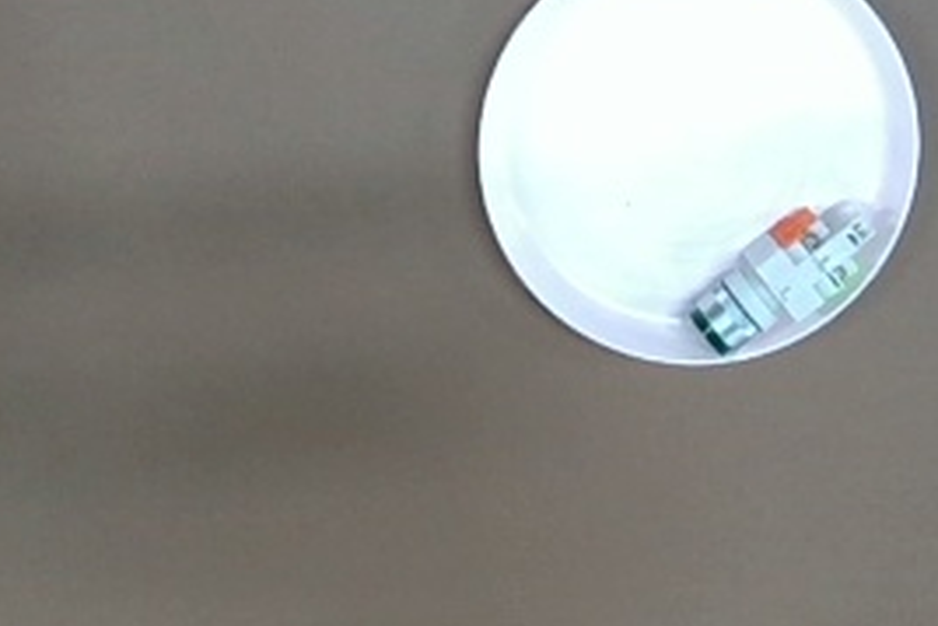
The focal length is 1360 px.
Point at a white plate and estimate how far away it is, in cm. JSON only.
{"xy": [705, 89], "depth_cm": 57.9}
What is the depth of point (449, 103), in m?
0.588
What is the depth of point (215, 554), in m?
0.625
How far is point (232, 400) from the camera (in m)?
0.613
